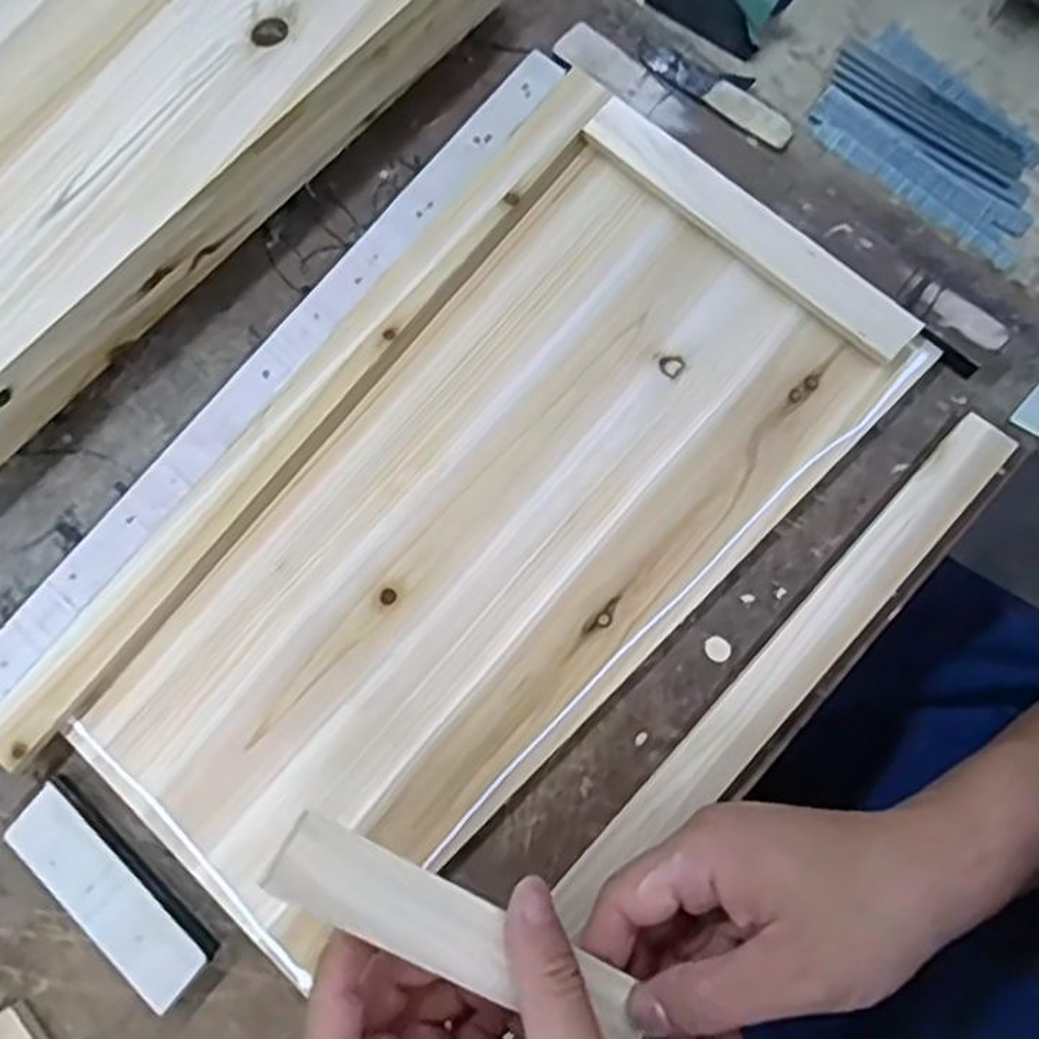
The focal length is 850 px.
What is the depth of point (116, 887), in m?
0.38
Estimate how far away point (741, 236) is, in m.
0.44
